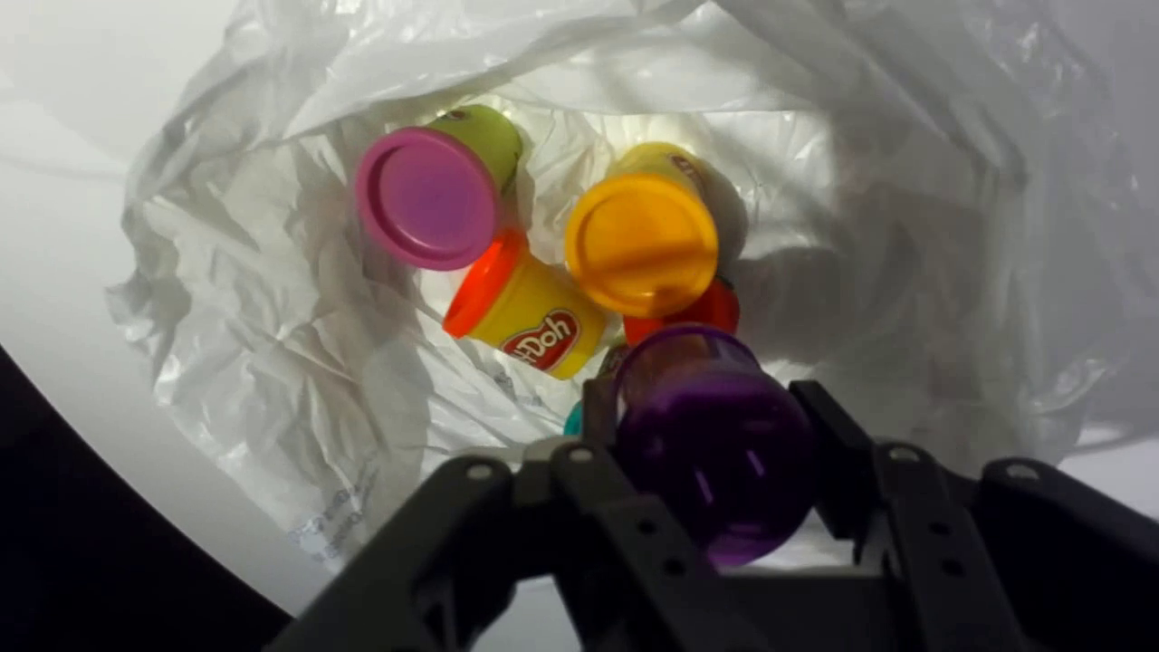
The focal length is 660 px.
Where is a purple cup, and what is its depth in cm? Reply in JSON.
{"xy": [713, 431], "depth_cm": 13.9}
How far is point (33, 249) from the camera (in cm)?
36.6
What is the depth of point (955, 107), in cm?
22.0
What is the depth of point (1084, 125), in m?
0.216
